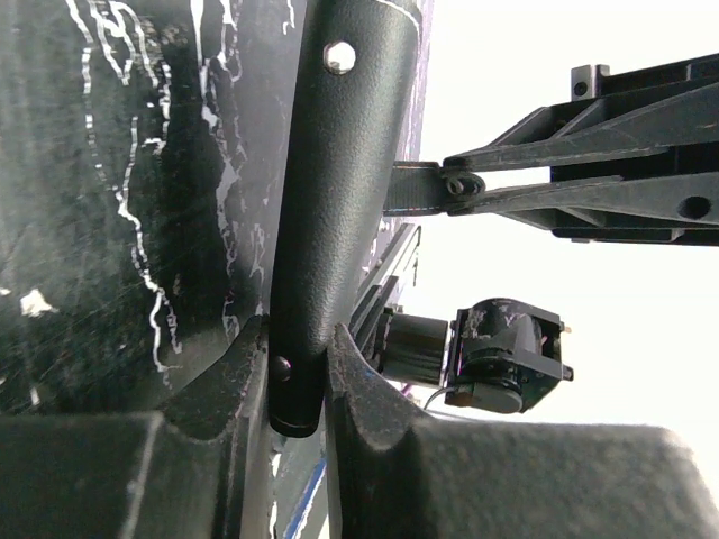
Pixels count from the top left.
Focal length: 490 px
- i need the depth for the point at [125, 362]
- 0.106 meters.
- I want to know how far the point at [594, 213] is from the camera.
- 0.195 meters.
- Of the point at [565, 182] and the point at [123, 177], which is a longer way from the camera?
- The point at [565, 182].
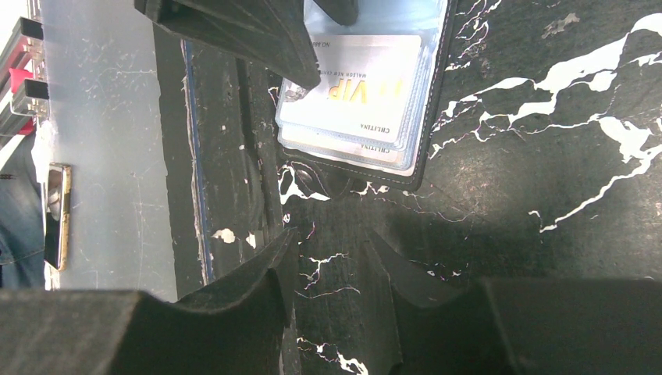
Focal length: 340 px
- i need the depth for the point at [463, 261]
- 0.166 meters.
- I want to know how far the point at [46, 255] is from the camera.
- 0.555 meters.
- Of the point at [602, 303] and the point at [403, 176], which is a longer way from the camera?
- The point at [403, 176].
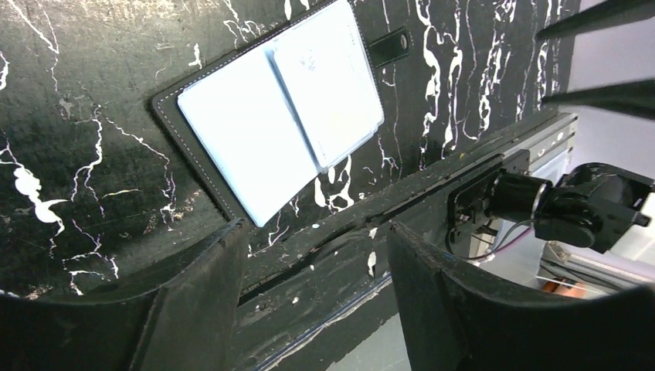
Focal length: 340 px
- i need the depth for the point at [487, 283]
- 0.080 meters.
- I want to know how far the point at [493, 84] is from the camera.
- 0.392 meters.
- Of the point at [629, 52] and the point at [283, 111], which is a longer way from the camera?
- The point at [629, 52].
